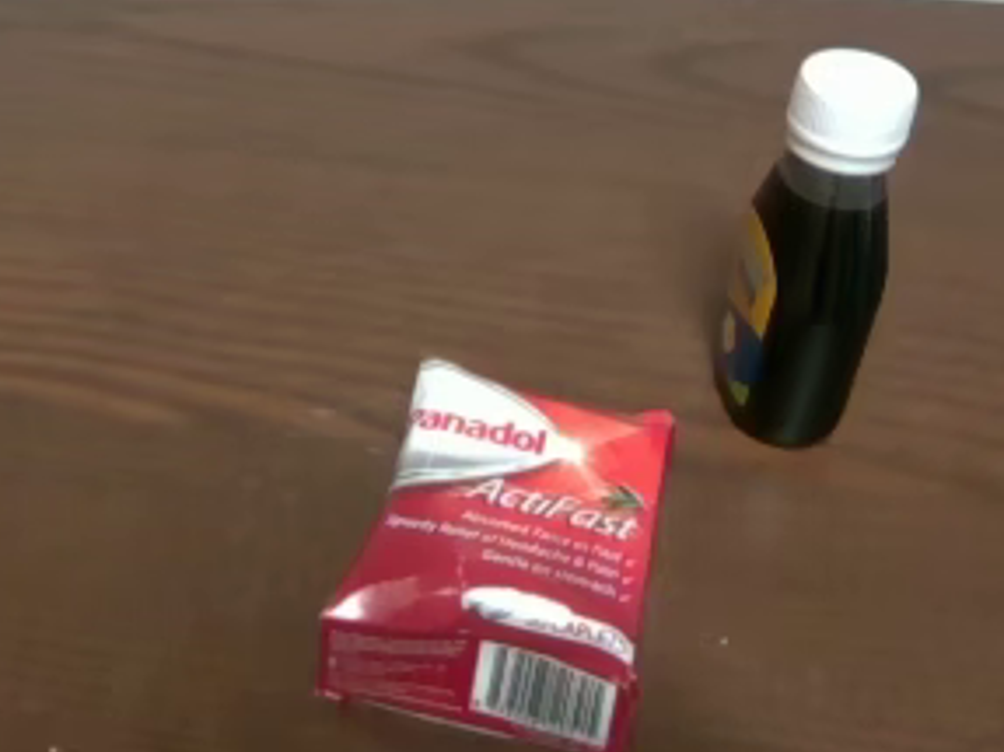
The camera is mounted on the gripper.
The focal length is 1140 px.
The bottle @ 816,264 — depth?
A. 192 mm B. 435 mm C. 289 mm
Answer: C
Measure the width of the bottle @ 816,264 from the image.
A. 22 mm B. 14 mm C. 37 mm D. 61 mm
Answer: C
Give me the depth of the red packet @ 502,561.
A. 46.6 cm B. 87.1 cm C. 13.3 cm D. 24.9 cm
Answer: D
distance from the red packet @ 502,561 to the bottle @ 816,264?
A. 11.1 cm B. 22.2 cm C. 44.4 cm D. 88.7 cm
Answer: A
